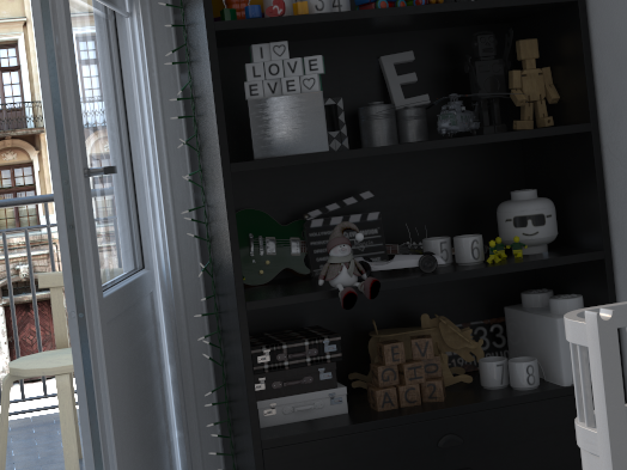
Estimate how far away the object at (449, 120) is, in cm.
255.9
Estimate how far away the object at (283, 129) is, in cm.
242.3
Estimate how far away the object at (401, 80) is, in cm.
270.0
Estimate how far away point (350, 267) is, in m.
2.28
